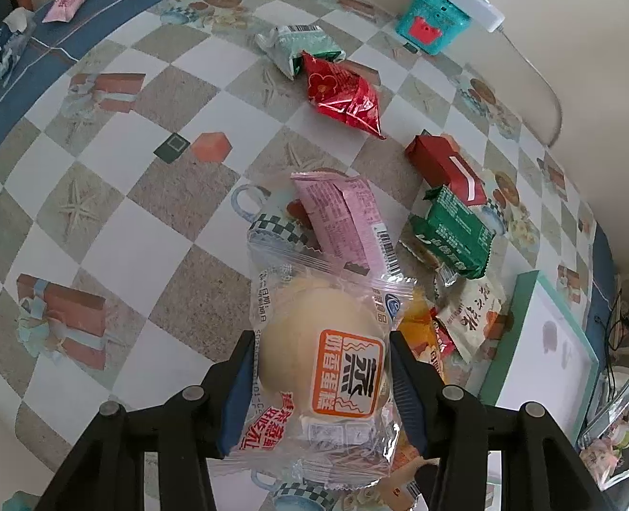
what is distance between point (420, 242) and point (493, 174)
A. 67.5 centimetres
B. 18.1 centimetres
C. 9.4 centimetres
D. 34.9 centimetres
B
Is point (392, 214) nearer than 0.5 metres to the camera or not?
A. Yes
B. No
A
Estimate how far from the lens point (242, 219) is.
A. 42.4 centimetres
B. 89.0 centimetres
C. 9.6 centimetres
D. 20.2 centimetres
D
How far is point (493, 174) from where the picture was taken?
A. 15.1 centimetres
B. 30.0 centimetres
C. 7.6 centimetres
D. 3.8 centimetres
B
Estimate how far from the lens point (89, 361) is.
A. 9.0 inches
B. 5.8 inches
B
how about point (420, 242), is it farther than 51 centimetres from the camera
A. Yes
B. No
B
